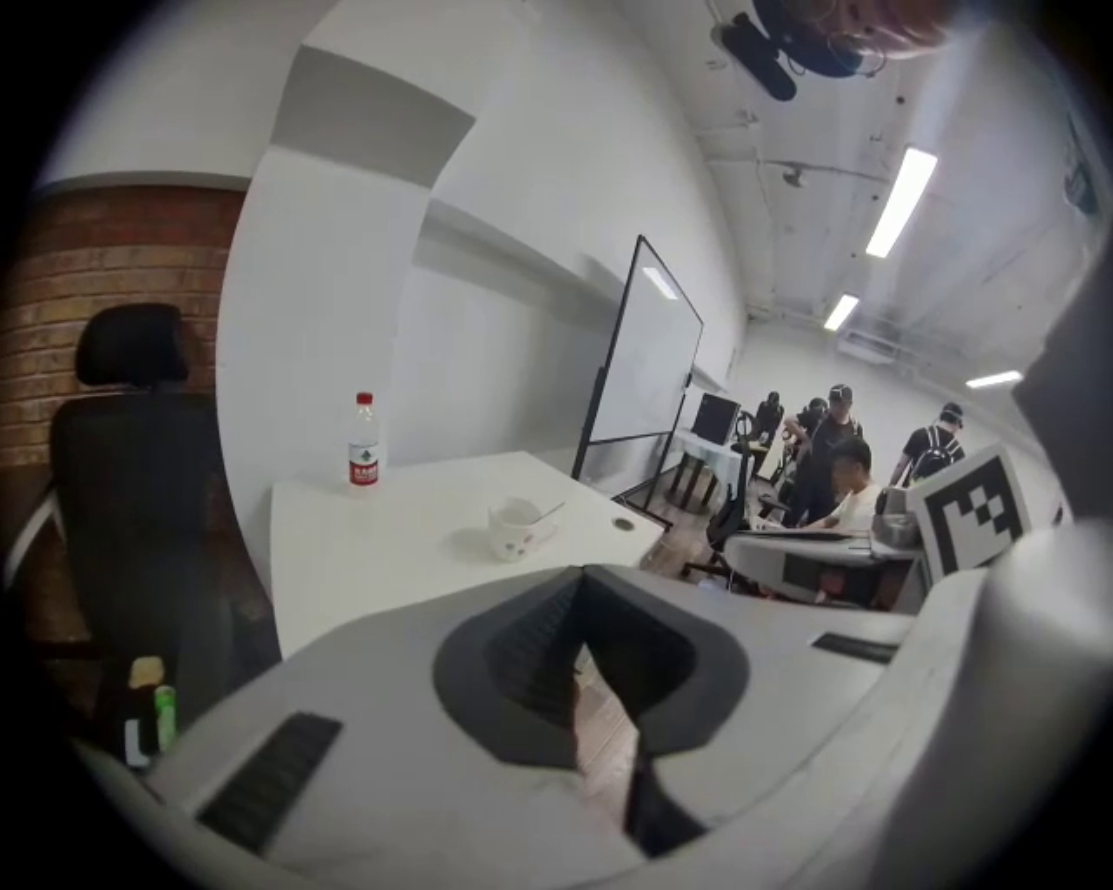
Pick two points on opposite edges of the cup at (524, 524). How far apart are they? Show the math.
Actual size ≈ 11.3 cm
Edge pixels: (524, 499), (524, 557)
Size in pixels = 557 - 499 = 58 px
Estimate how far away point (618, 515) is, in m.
0.722
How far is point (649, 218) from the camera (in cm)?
113.1
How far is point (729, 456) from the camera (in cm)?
203.8
